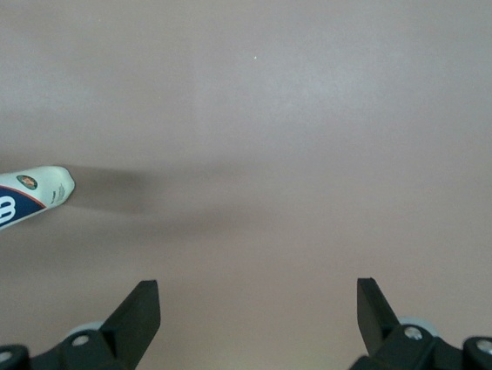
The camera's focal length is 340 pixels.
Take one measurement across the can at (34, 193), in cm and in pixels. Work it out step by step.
Physical size ≈ 7.1 cm
Edge pixels: (30, 169), (38, 213)
Size in the image = sqrt((38 - 30)^2 + (213 - 169)^2) = 45 px
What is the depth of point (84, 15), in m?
0.57
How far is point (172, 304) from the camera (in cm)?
65.1
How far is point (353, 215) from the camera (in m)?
0.65
